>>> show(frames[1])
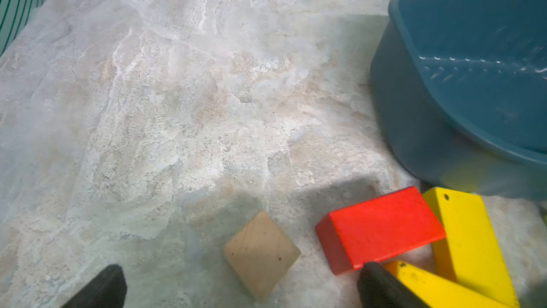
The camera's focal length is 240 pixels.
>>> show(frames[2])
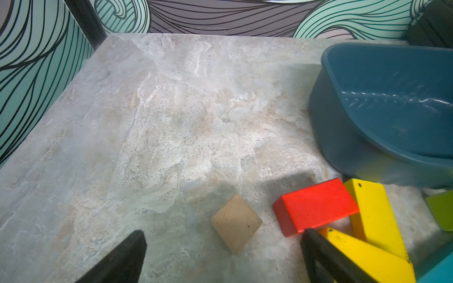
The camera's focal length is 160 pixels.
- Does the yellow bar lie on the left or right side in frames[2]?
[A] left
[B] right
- B
